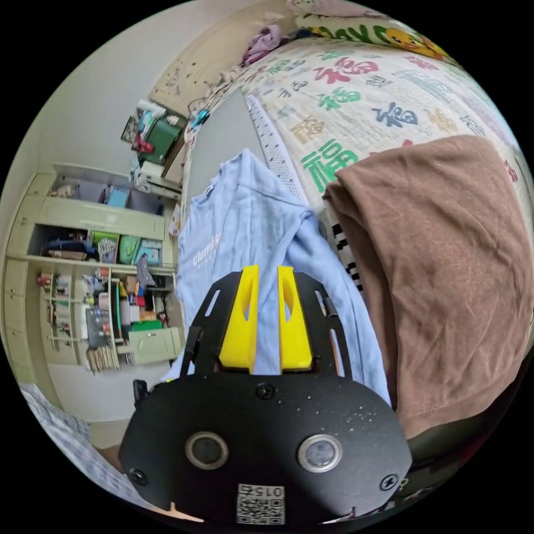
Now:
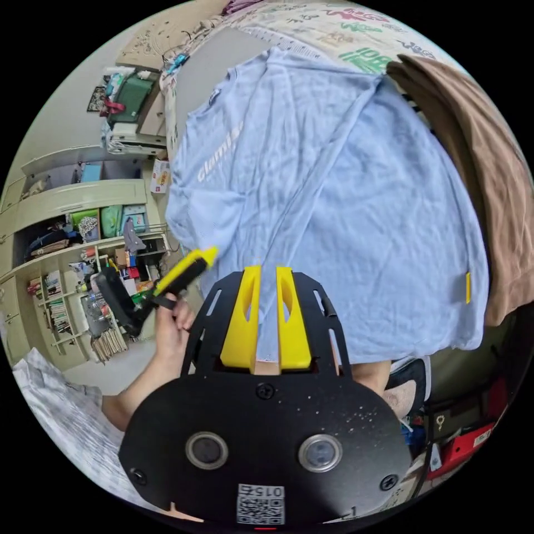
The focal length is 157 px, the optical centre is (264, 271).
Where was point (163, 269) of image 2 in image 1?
[168, 304]
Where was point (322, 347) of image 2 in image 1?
on the gripper
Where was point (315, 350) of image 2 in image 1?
on the gripper
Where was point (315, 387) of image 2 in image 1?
on the gripper
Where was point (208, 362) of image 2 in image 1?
on the gripper
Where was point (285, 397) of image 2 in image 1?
on the gripper
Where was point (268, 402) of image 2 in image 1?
on the gripper
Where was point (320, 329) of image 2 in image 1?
on the gripper
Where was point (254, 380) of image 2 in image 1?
on the gripper
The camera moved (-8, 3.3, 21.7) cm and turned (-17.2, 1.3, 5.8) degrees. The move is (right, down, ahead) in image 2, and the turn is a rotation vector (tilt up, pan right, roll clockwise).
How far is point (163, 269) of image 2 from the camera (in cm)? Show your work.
Match in image 1: (168, 304)
Lens distortion: too large to triangulate
Depth ≈ 217.7 cm
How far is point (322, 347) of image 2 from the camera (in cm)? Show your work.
Match in image 1: it moves with the camera, so can't triangulate
Depth ≈ 6.3 cm
